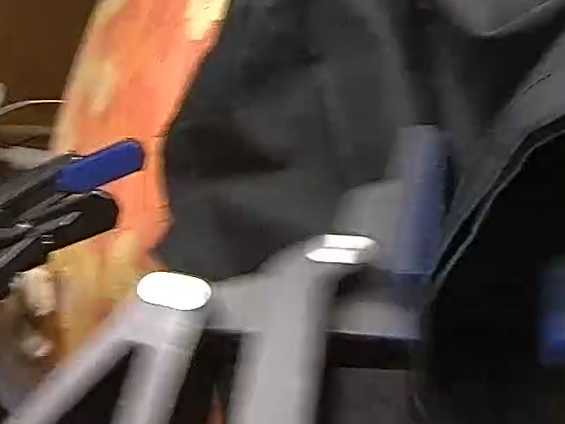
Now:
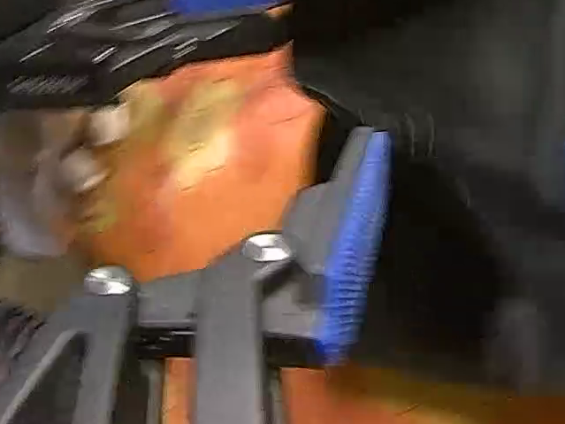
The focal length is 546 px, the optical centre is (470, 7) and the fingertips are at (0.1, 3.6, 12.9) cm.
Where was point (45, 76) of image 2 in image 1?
out of view
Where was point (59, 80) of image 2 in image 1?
out of view
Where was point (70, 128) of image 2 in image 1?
[10, 309]
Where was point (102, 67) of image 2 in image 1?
out of view
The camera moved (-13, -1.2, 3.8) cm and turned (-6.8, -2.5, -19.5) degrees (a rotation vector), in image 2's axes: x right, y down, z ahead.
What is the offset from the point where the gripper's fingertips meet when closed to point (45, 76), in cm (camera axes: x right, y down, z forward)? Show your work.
In image 1: out of view, so can't triangulate
Depth ≈ 15.6 cm
Right of the camera ≈ -15.8 cm
Down from the camera ≈ 2.6 cm
Offset = (right, down, depth) - fingertips = (-15.8, 2.6, 15.6) - (0.1, 3.6, 12.9) = (-15.9, -1.0, 2.7) cm
Is that point where the fingertips would close? no
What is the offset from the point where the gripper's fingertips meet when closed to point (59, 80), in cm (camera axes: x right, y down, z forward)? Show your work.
In image 1: out of view, so can't triangulate
Depth ≈ 15.7 cm
Right of the camera ≈ -15.1 cm
Down from the camera ≈ 2.7 cm
Offset = (right, down, depth) - fingertips = (-15.1, 2.7, 15.7) - (0.1, 3.6, 12.9) = (-15.2, -0.9, 2.8) cm
Is that point where the fingertips would close? no
